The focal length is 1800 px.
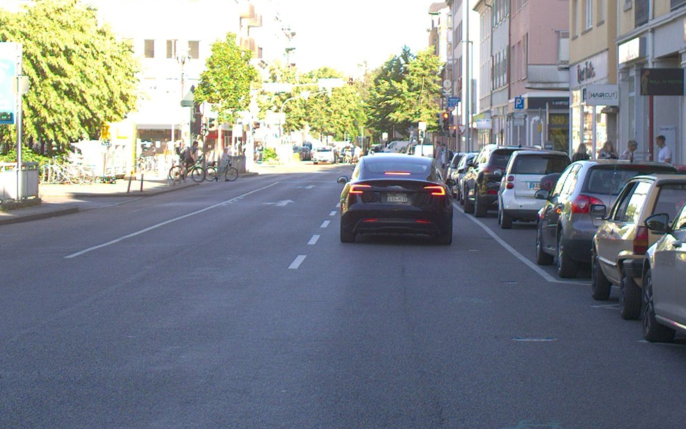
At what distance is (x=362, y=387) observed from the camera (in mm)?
11240

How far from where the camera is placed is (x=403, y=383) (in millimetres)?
11422

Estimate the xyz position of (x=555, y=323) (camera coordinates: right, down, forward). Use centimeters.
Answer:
(185, 94, 1569)

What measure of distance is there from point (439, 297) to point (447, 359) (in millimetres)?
5225

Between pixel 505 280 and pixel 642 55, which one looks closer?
pixel 505 280

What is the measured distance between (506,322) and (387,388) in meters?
4.61

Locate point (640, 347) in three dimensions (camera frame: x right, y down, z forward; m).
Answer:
(2.28, 1.02, 13.85)

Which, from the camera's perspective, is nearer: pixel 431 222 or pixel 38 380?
pixel 38 380

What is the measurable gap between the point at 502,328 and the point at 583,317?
4.79 ft

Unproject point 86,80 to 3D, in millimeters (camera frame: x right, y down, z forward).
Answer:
(-9769, -5055, 68330)

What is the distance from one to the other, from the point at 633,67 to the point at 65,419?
148 ft

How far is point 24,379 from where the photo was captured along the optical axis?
11316 mm

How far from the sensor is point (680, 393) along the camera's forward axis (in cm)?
1128

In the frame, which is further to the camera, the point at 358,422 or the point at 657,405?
the point at 657,405

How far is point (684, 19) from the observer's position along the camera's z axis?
41.9 m

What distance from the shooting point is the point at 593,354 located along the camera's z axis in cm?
1340

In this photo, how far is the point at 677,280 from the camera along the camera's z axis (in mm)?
13891

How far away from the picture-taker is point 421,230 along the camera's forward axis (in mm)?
31170

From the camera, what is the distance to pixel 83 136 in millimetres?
68578

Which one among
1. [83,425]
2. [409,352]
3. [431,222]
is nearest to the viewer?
[83,425]

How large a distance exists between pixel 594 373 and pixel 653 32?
36.1m

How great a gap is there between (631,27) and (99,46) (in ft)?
80.0

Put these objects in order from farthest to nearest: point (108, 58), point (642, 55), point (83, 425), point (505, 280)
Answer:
point (108, 58)
point (642, 55)
point (505, 280)
point (83, 425)
